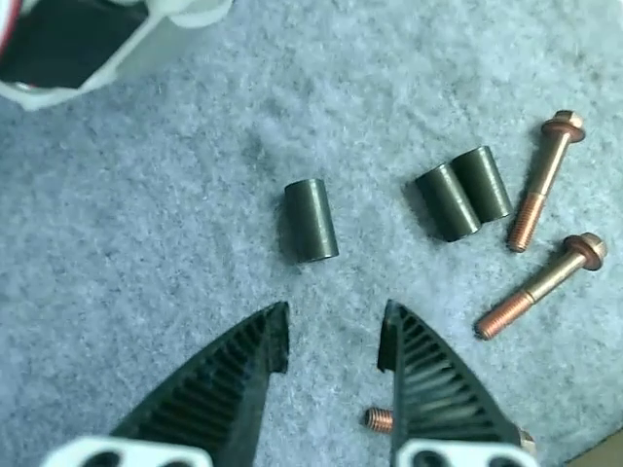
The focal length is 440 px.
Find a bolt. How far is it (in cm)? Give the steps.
Pixel: (563, 130)
Edge pixels: (510, 233), (573, 112)
Size in the image = √((573 - 510)² + (233 - 112)²) = 136 px
Real size ≈ 6.7 cm
Depth = focal length · real size / size in the image = 440 · 6.7 / 136 = 21.7 cm
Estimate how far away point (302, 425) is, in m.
0.187
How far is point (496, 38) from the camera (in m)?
0.232
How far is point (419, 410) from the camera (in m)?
0.086
